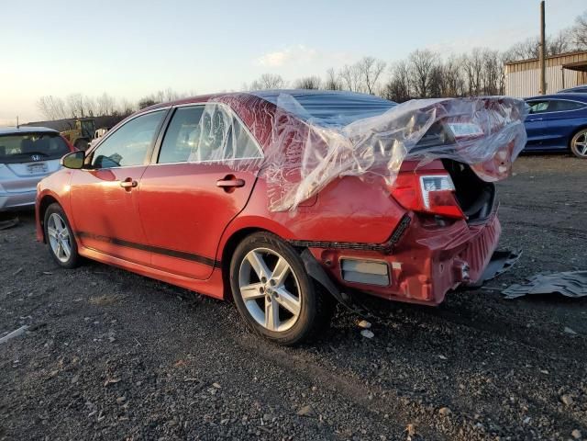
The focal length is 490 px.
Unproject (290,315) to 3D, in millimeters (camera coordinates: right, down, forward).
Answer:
(-21, 618, 3180)

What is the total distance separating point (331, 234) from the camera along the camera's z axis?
2691 millimetres

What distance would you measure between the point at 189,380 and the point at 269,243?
92cm

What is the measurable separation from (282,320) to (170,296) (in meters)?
1.38

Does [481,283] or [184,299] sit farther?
[184,299]

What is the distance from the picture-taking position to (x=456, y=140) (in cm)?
269

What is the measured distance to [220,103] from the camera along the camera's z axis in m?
3.43

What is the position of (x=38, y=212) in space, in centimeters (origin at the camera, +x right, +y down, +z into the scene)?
(-288, -9, 553)

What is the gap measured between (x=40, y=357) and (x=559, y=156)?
12.2 m

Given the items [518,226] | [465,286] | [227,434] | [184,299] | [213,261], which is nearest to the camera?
[227,434]

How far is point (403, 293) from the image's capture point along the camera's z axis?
259 centimetres

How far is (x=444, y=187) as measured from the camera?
99.6 inches

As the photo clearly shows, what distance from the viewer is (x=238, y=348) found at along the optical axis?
3.14m

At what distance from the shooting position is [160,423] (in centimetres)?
241

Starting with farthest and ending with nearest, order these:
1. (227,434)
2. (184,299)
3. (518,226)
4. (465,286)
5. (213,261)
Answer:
(518,226), (184,299), (213,261), (465,286), (227,434)

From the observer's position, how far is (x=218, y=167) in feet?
10.8

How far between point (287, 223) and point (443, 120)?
3.41 ft

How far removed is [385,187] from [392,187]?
0.03 metres

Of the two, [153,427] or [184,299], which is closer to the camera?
[153,427]

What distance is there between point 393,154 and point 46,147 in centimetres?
764

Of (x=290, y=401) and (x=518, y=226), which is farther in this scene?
(x=518, y=226)

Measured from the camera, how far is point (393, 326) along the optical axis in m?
3.30

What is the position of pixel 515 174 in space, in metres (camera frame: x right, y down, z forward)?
(4.52, -0.94, 9.92)
